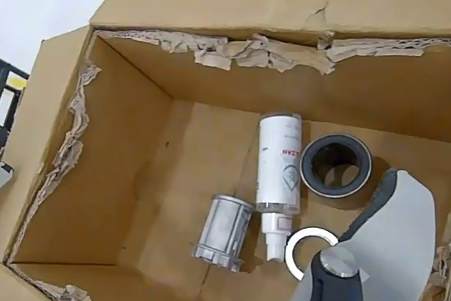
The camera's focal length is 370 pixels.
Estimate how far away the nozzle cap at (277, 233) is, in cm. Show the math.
Actual span ≈ 4.4 cm
Edge pixels: (277, 212), (277, 261)
Span in pixels = 261 - 212 = 49 px
Depth = focal length * actual span / span in pixels = 370 * 4.4 / 49 = 33.2 cm
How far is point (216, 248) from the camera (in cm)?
34.3
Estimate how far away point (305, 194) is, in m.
0.349
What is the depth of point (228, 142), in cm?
40.9
